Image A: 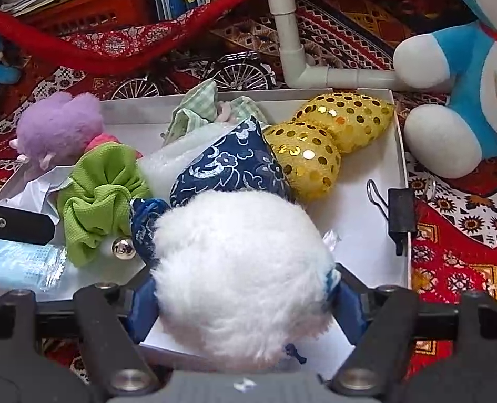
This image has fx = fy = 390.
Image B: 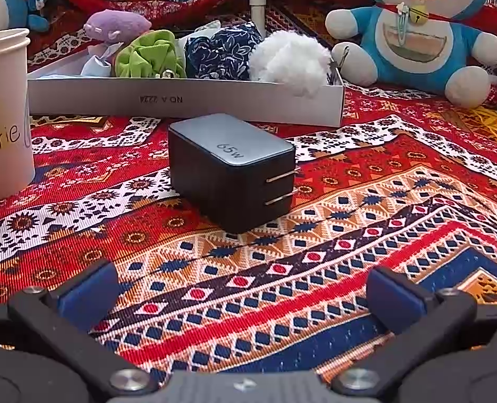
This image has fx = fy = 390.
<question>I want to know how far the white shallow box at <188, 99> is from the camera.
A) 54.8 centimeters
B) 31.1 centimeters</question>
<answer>B</answer>
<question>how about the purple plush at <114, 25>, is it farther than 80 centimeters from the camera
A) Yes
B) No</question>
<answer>B</answer>
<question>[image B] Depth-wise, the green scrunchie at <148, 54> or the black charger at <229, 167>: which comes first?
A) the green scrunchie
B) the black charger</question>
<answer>B</answer>
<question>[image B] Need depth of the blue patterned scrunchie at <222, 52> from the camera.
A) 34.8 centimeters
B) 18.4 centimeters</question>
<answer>A</answer>
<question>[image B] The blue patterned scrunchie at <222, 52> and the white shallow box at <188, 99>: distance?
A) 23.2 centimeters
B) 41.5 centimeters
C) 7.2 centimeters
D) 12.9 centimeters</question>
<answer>C</answer>
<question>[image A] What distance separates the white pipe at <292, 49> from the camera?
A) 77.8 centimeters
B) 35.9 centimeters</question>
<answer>B</answer>
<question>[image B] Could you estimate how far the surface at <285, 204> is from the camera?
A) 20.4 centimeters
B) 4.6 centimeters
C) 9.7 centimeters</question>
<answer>A</answer>
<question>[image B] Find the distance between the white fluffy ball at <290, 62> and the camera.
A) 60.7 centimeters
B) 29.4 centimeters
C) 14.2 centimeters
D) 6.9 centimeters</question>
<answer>B</answer>
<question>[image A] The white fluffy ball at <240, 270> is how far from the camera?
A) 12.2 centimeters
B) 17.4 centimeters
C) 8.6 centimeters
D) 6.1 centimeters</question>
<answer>A</answer>
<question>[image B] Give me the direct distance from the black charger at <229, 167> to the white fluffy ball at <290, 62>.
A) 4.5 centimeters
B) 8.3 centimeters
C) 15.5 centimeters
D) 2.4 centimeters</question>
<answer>C</answer>
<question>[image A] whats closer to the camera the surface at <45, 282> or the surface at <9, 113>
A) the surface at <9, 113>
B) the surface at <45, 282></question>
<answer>B</answer>
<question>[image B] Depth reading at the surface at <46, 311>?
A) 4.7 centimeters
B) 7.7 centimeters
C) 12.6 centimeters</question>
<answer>B</answer>
